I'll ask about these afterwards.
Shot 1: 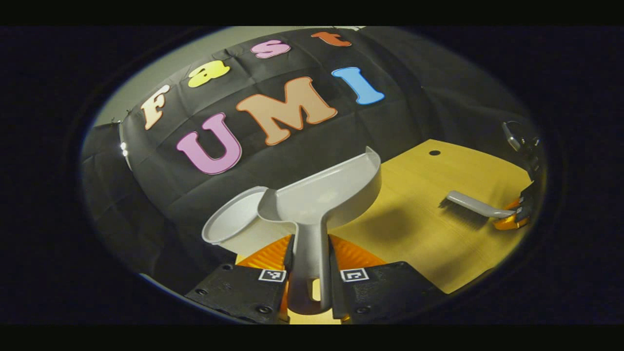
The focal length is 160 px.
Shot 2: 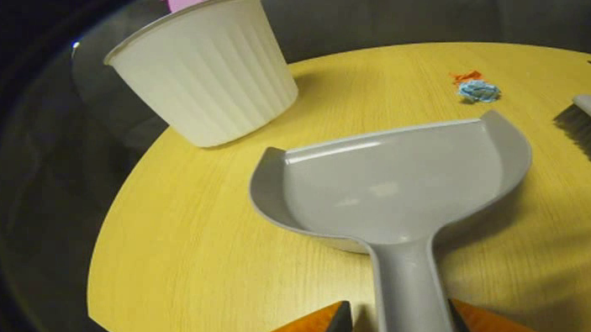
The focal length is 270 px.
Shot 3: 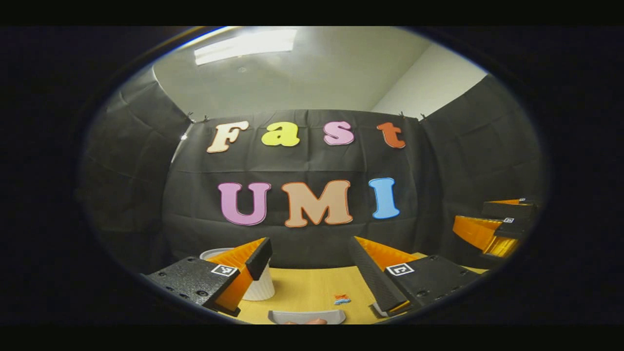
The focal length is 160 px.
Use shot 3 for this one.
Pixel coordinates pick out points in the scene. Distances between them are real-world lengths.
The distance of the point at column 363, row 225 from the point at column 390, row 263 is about 22in.
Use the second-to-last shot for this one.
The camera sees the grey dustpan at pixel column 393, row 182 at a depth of 8in.
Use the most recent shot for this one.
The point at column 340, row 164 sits 24in from the camera.
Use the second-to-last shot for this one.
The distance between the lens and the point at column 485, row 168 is 7in.
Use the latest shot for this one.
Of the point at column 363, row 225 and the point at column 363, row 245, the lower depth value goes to the point at column 363, row 245.
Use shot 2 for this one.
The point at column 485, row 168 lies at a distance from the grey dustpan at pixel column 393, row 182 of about 3in.
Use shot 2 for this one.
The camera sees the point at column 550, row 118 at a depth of 7in.
